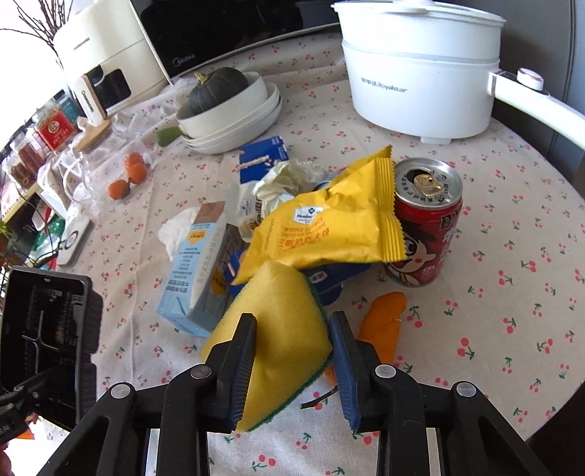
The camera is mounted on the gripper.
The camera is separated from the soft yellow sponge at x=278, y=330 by 11.0 cm.
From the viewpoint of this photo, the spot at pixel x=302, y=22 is 34.1 cm away.
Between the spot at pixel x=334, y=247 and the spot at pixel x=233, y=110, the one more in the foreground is the spot at pixel x=334, y=247.
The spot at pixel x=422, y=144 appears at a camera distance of 29.7 cm.
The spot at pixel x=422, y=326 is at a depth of 17.2 cm.
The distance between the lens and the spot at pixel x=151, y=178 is 41.0 cm.
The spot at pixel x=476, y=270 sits 18.4 cm from the camera.
